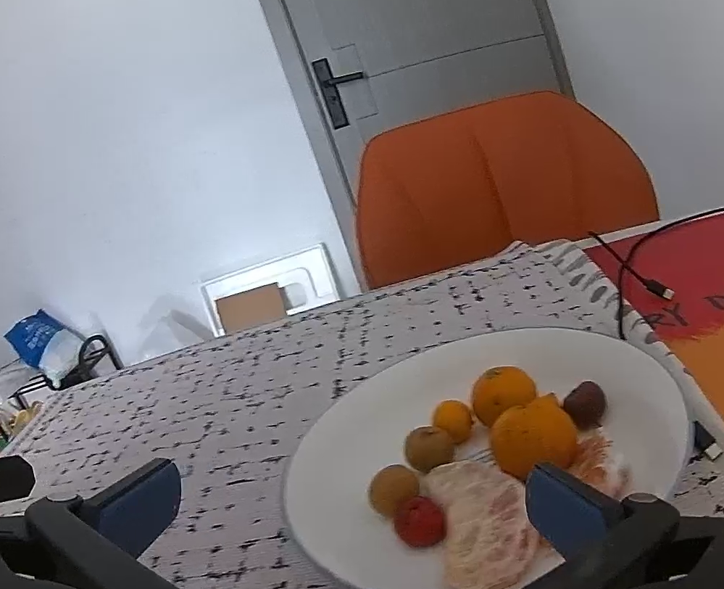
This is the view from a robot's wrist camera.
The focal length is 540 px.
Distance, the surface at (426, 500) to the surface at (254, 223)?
A straight line from the surface at (426, 500) to the surface at (254, 223) would be 165.0 cm long.
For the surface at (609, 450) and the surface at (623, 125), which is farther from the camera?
For the surface at (609, 450) versus the surface at (623, 125), the deeper object is the surface at (623, 125).
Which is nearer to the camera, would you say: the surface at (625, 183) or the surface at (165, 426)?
In the depth comparison of the surface at (625, 183) and the surface at (165, 426), the closer one is the surface at (165, 426).
